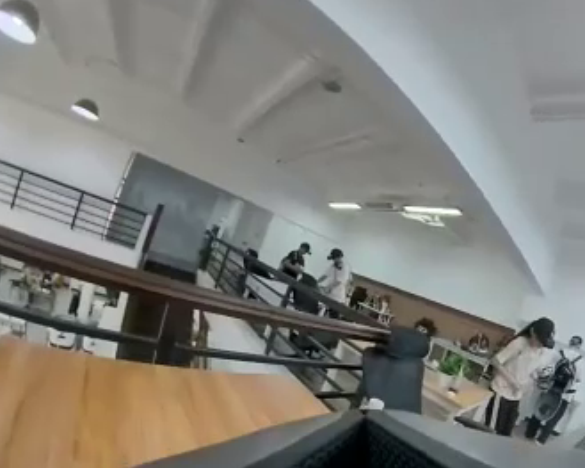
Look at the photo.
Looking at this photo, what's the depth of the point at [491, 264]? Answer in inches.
150.7 in

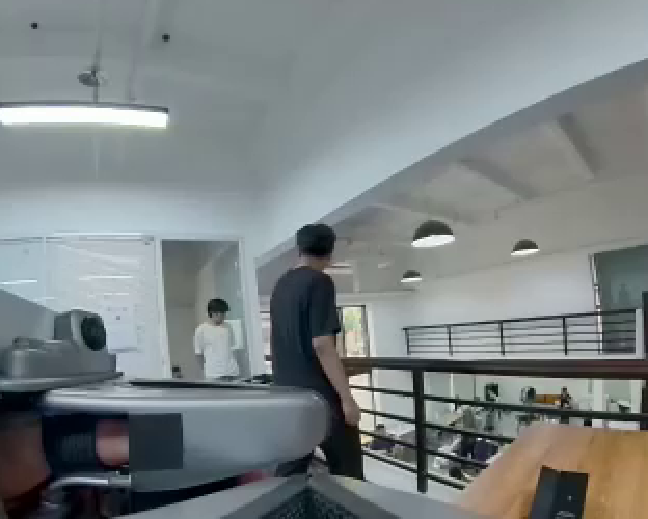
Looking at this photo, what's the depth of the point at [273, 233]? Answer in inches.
127.2 in

